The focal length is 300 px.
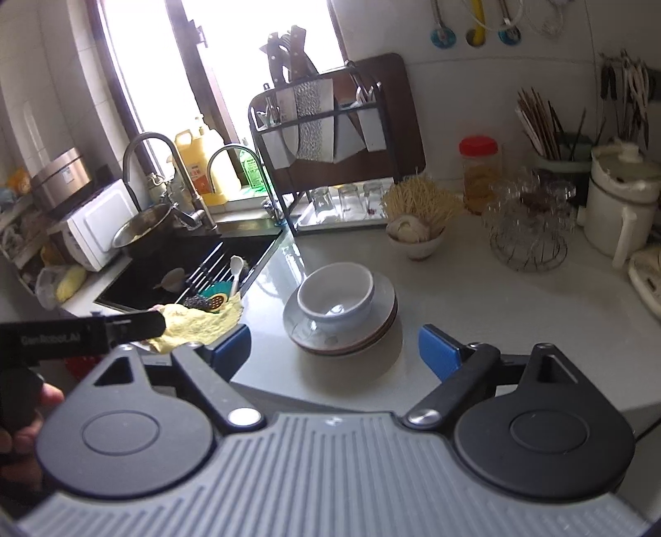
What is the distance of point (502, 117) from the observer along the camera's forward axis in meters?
0.591

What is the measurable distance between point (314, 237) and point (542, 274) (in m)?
0.532

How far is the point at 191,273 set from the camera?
111.0 cm

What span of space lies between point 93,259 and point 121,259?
138mm

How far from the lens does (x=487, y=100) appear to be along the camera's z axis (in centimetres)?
57.8

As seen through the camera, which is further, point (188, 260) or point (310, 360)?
point (188, 260)

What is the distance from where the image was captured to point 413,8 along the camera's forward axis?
1.633 ft

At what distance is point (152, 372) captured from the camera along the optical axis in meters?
0.076

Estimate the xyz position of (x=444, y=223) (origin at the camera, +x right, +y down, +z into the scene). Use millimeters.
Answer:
(205, -57, 542)

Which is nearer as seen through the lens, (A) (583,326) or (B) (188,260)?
(A) (583,326)

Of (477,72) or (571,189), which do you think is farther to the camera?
(477,72)

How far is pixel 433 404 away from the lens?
60mm

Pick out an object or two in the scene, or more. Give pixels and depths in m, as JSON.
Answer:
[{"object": "white microwave", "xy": [99, 227], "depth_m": 0.959}]

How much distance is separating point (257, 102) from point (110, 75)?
1.058 meters

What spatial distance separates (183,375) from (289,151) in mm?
648

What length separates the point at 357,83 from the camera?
1.840 ft

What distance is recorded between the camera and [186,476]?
0.036 meters

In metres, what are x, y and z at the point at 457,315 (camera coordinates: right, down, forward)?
(0.199, 0.099, 0.459)
